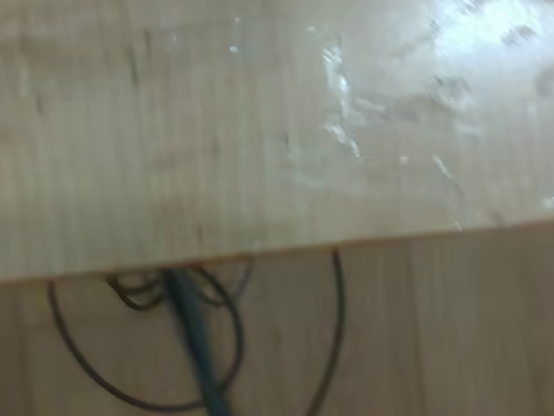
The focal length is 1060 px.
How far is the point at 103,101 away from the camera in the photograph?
0.985 feet

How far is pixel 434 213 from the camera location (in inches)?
12.10

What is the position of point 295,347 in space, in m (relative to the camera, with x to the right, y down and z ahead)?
(0.015, 0.115, 0.876)

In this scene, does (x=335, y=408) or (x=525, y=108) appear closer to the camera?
(x=525, y=108)

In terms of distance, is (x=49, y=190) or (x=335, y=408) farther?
(x=335, y=408)

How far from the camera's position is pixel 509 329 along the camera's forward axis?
2.887 feet

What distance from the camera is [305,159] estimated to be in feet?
0.999

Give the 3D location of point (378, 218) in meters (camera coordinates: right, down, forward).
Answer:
(0.029, 0.003, 0.307)

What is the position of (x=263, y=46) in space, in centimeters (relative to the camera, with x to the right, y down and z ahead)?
(-0.4, -4.6, 30.1)

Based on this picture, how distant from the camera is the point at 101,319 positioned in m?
0.860

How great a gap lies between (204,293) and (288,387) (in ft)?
0.343

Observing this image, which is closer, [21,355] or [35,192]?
[35,192]

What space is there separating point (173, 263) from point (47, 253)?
0.036 m

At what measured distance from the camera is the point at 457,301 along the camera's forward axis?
2.876 feet

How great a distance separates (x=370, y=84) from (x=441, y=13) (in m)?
0.029

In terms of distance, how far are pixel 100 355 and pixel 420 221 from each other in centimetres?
59.7

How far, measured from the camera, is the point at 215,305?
869 millimetres

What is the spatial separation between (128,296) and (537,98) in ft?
1.957

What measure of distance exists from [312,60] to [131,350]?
0.599m

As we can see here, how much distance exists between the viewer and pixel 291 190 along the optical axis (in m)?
0.305

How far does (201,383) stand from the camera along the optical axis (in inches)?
34.41
